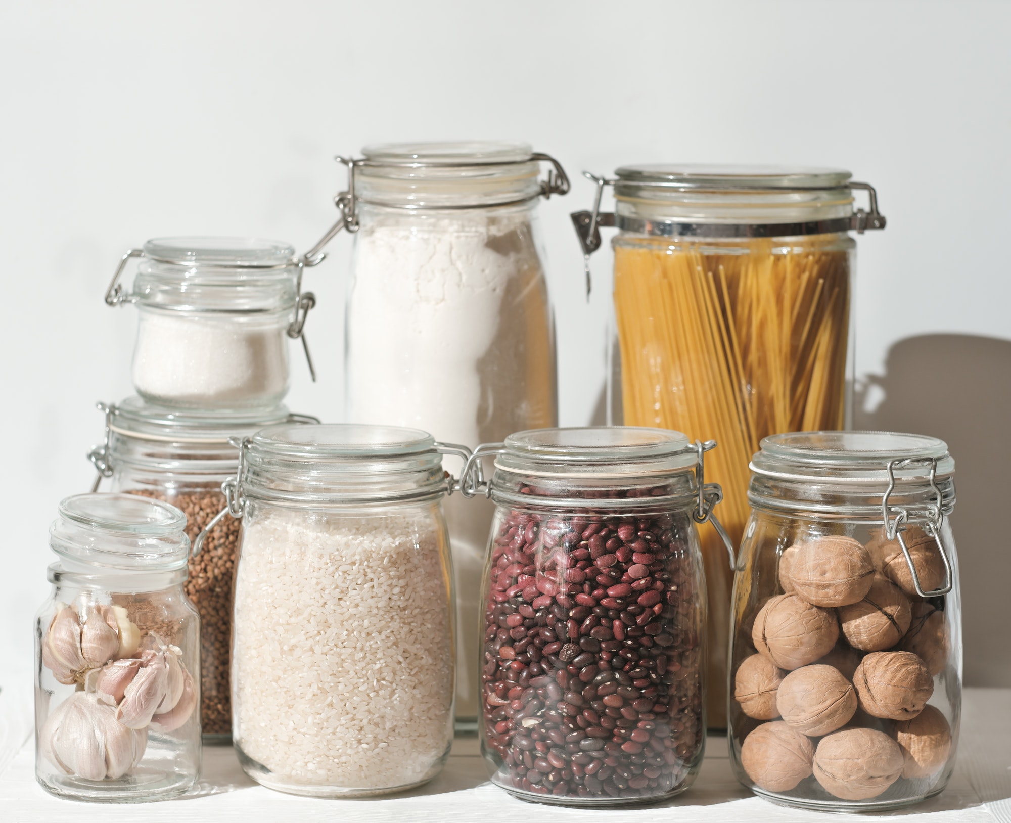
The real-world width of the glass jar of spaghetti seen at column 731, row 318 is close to 4.5 in.
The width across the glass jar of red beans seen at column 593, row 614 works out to 3.8 in.
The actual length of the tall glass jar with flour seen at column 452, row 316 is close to 11.3 in.
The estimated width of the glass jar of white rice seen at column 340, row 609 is 3.8 in.
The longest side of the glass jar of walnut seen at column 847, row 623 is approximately 6.6 in.
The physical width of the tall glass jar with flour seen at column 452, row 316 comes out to 3.9 in.
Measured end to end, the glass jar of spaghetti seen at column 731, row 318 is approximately 10.7 in.
